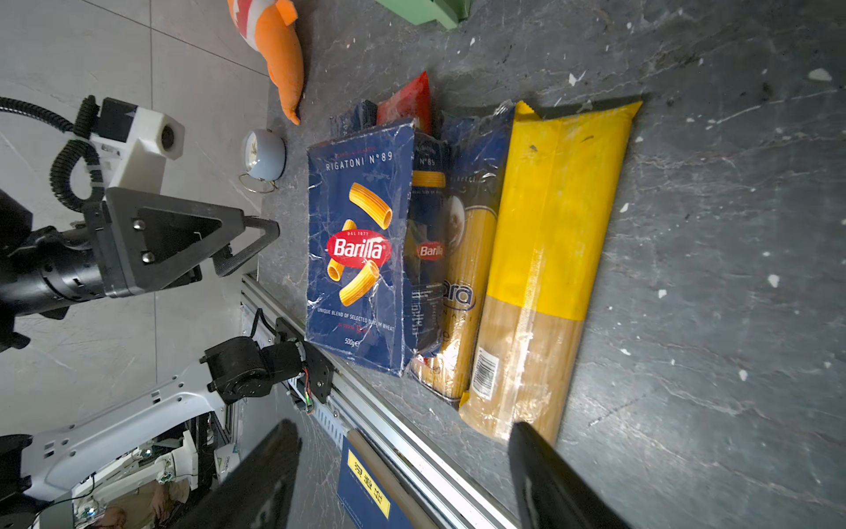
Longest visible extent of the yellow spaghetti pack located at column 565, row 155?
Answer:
25.7 cm
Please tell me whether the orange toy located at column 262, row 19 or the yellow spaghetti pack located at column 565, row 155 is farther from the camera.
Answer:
the orange toy
